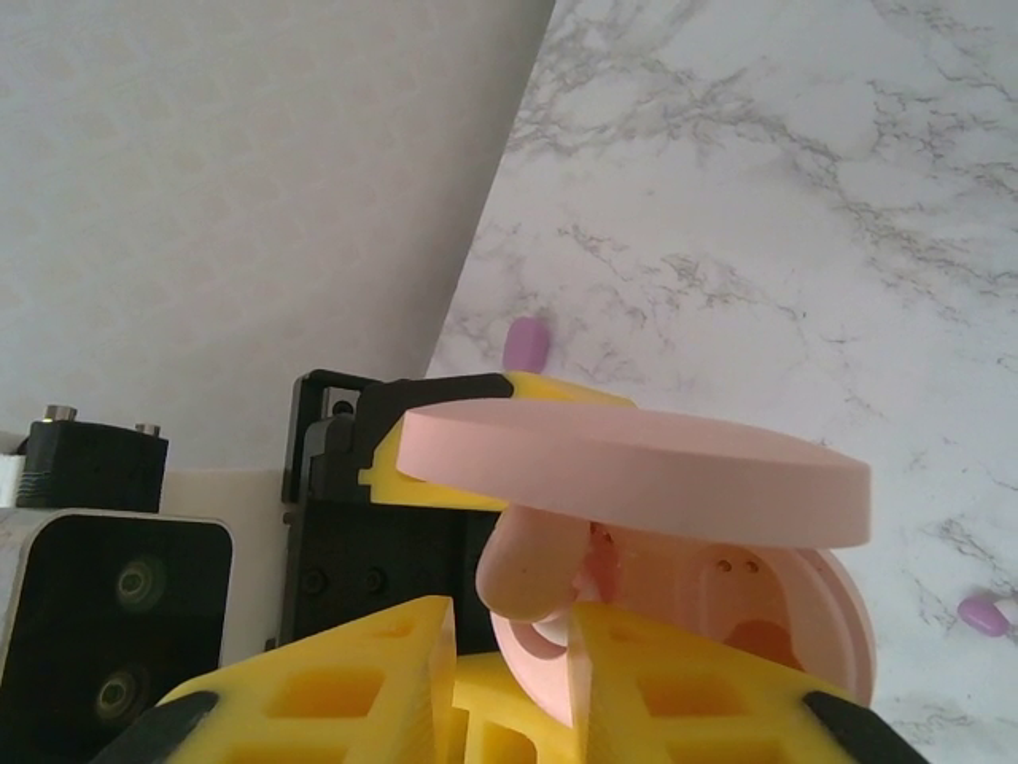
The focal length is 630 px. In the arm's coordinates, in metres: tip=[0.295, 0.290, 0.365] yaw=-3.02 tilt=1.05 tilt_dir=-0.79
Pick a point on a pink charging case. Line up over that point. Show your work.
Pink charging case: pixel (697, 524)
Going straight down, the gripper lands at: (547, 623)
Error right in the picture ≈ 0.043 m
Error up in the picture ≈ 0.011 m
Picture right, in the arm's axes = (cos(yaw), sin(yaw)) = (cos(-3.02), sin(-3.02)) = (-0.993, -0.121)
Picture up, in the arm's axes = (-sin(yaw), cos(yaw)) = (0.121, -0.993)
Move = error right × picture right + error up × picture up = 0.043 × (-0.993, -0.121) + 0.011 × (0.121, -0.993) = (-0.041, -0.016) m
New position = tip + move = (0.295, 0.290) + (-0.041, -0.016) = (0.254, 0.274) m
Length of the move = √((-0.041)² + (-0.016)²) = 0.044 m
Lined up already (within 0.02 m)? 0.044 ≥ 0.02, so no
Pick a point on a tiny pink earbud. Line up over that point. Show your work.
Tiny pink earbud: pixel (991, 616)
Going straight down, the gripper lands at: (547, 623)
Error right in the picture ≈ -0.010 m (as if seen from straight overhead; perspective puts the point's pixel right of the landing spot)
Error up in the picture ≈ -0.010 m
Picture right, in the arm's axes = (cos(yaw), sin(yaw)) = (cos(-3.02), sin(-3.02)) = (-0.993, -0.121)
Picture up, in the arm's axes = (-sin(yaw), cos(yaw)) = (0.121, -0.993)
Move = error right × picture right + error up × picture up = -0.010 × (-0.993, -0.121) + (-0.010) × (0.121, -0.993) = (0.009, 0.011) m
New position = tip + move = (0.295, 0.290) + (0.009, 0.011) = (0.304, 0.301) m
Length of the move = √(0.009² + 0.011²) = 0.014 m
Lined up already (within 0.02 m)? 0.014 < 0.02, so yes
